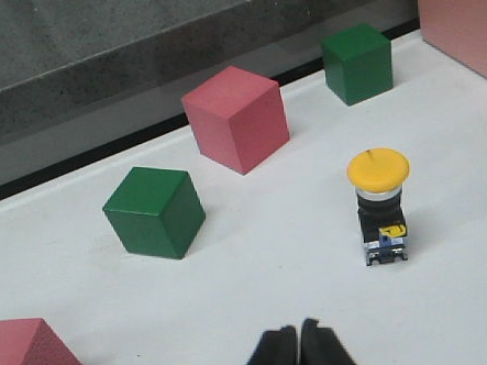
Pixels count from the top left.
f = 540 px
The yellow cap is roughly four centimetres across.
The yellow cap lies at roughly thirty-three centimetres from the camera.
